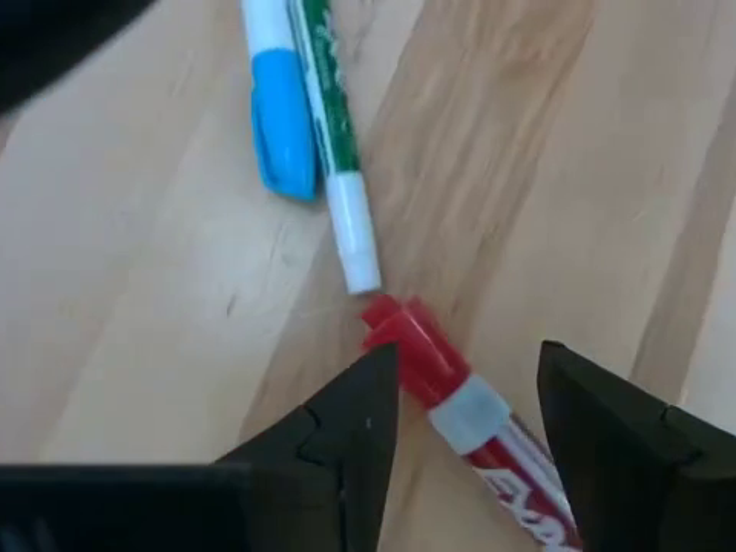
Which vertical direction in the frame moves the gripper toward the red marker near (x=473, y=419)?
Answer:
down
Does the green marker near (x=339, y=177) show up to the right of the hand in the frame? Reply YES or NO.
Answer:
NO
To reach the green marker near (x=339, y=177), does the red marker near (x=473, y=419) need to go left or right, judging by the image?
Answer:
left
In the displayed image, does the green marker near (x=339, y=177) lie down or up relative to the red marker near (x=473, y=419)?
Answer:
up
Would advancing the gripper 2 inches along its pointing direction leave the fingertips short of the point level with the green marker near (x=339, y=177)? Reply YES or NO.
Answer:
NO
